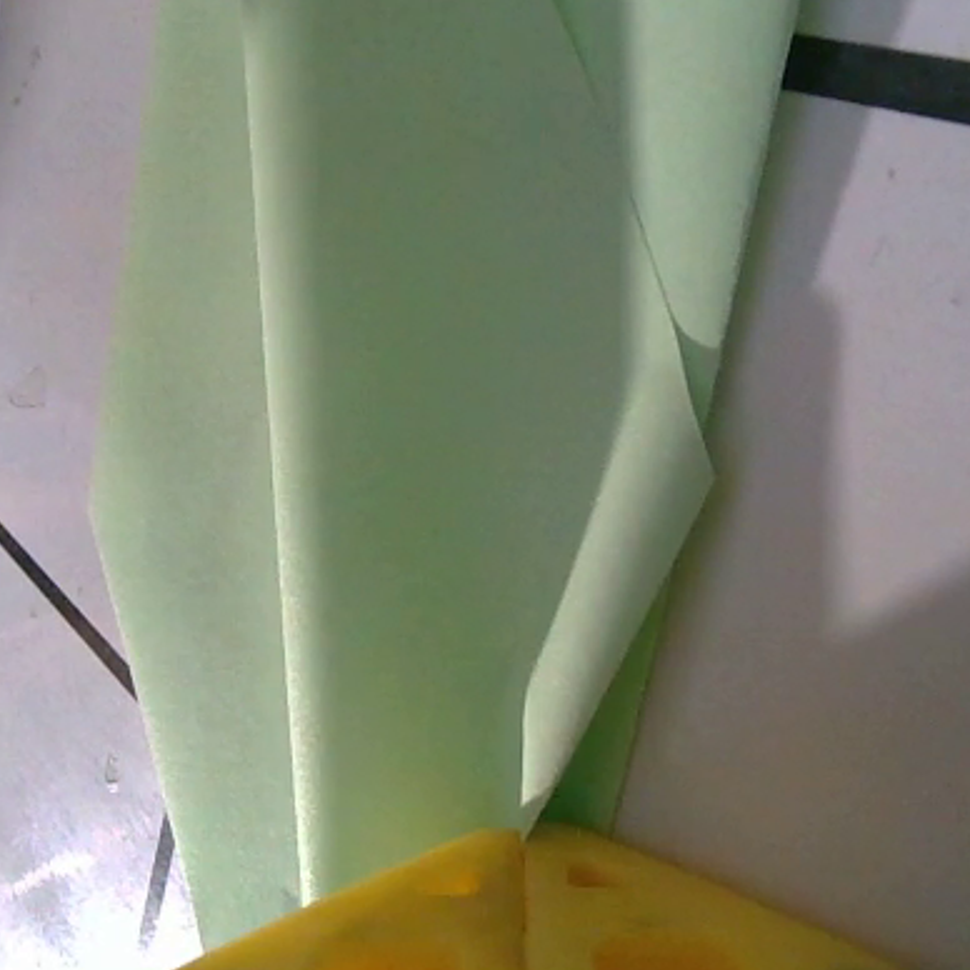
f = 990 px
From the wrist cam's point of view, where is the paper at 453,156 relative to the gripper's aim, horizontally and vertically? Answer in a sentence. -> Move 0.6 centimeters left and 6.2 centimeters up.
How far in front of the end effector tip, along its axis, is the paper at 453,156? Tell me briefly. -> Around 2.4 centimeters to go.
